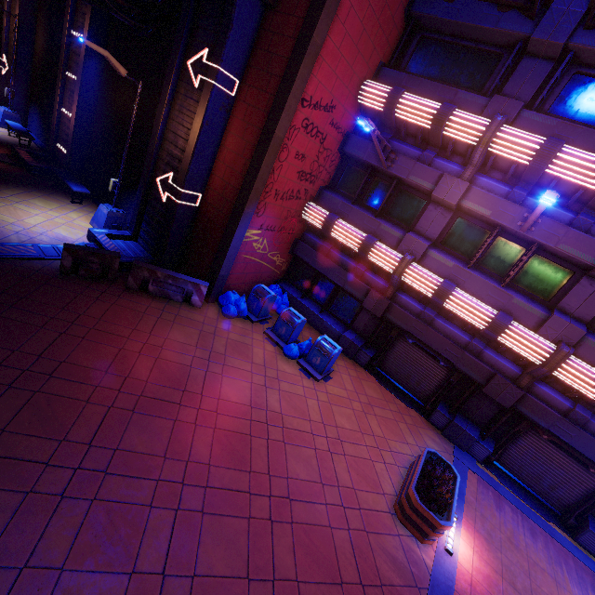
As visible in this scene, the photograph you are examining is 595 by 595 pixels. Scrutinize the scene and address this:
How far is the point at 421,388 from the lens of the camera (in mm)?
11711

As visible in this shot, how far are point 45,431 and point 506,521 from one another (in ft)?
38.3

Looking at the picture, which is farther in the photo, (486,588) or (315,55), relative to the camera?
(315,55)

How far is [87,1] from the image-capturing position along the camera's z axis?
360 inches

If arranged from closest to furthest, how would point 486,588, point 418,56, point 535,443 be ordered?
point 486,588 < point 535,443 < point 418,56

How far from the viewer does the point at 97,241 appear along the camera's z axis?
1075cm

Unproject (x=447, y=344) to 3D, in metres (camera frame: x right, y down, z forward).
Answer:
(5.31, 1.66, 10.52)

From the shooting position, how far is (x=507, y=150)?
8.73 meters

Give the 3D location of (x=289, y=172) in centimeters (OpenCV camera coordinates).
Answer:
(-28, -447, 1062)

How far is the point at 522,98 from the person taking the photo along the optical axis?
29.9 ft

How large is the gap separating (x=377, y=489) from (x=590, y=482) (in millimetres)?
7340

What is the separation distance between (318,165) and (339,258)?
12.6 feet

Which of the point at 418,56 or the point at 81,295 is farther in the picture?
the point at 418,56

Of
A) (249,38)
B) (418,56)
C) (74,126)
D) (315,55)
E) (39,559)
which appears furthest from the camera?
(74,126)

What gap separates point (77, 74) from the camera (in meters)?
13.4

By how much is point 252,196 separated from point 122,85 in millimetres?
9190

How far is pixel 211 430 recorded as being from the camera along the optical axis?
22.2 feet

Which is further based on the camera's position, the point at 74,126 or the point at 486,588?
the point at 74,126

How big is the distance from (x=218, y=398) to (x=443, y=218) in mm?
9507

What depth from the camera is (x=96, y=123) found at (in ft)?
47.5

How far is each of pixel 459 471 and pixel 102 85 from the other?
70.3ft

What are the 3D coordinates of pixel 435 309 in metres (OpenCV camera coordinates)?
(5.09, 0.43, 10.97)

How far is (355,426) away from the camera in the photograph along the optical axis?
9086mm
